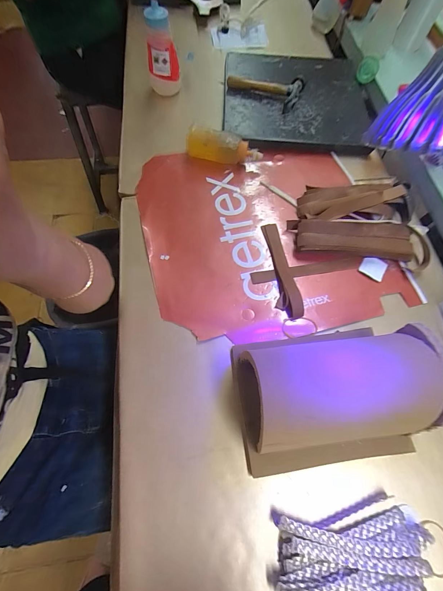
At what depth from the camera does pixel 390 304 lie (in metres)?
0.41

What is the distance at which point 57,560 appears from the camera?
0.80 metres

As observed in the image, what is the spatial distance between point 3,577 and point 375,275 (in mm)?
1294

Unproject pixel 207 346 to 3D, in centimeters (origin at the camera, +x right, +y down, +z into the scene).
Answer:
(-1.9, 7.4, 38.0)

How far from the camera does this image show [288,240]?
464 mm

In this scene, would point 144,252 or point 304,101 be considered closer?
point 144,252

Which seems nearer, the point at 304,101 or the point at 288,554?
the point at 288,554

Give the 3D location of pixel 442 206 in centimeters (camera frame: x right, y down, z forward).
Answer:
(40.9, -16.3, 49.6)

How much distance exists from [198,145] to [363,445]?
547 mm

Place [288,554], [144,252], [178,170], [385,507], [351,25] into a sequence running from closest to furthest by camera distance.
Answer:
[288,554]
[385,507]
[144,252]
[178,170]
[351,25]

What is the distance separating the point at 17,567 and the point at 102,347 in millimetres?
891

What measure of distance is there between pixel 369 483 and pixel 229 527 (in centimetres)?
17.5

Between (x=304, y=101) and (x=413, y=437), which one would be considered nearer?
(x=413, y=437)

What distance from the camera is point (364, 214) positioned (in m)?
0.47

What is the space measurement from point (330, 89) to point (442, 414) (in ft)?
2.25

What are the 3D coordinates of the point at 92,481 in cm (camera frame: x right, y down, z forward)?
(-19.6, 28.3, 39.5)

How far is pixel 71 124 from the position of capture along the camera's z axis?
105.8cm

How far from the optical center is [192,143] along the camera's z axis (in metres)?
0.52

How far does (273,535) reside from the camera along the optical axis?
290 millimetres

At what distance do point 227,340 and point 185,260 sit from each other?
15.1cm

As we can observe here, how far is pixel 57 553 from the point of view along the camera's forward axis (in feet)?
2.69

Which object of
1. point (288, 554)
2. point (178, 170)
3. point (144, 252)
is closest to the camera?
point (288, 554)

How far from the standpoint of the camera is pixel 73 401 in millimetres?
415
